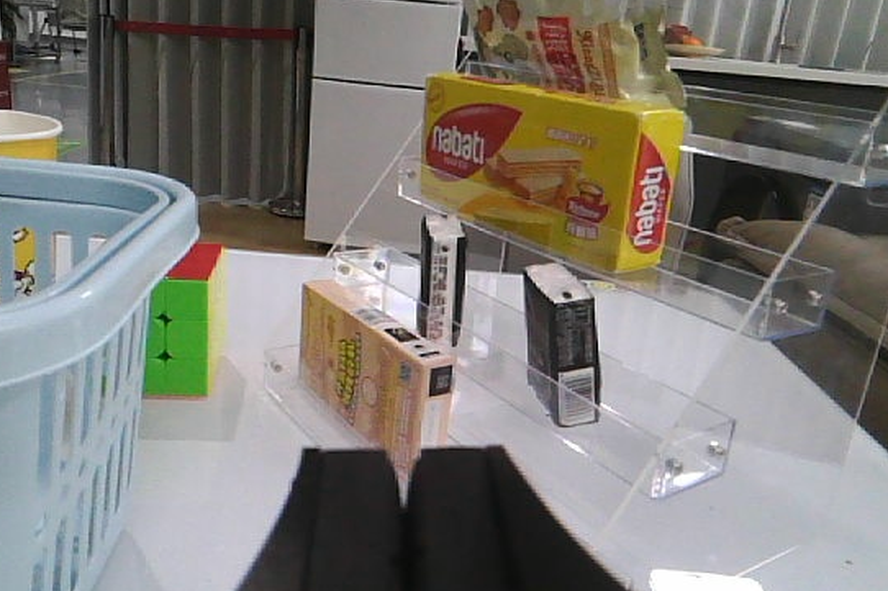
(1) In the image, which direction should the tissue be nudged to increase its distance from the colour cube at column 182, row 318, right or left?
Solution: right
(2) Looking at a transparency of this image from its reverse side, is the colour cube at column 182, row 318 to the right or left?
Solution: right
